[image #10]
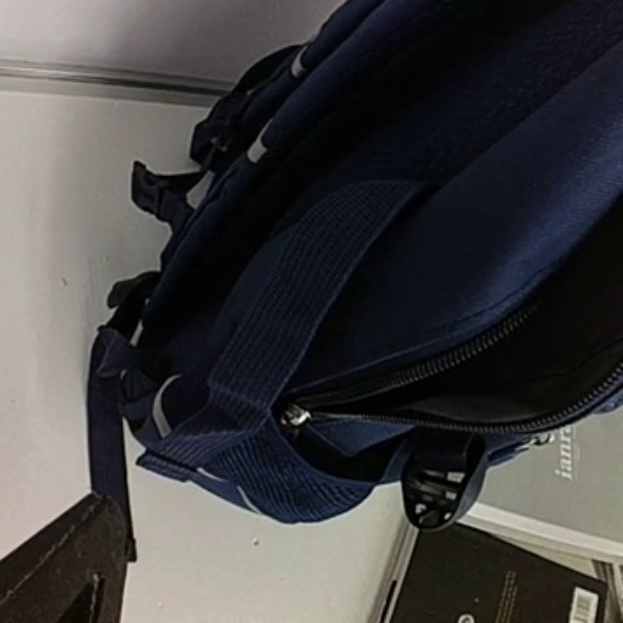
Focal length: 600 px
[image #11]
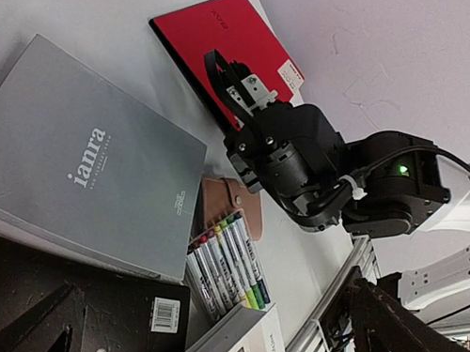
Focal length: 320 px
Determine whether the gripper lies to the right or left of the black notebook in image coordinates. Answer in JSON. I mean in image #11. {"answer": "right"}
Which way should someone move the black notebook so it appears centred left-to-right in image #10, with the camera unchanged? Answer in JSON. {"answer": "left"}
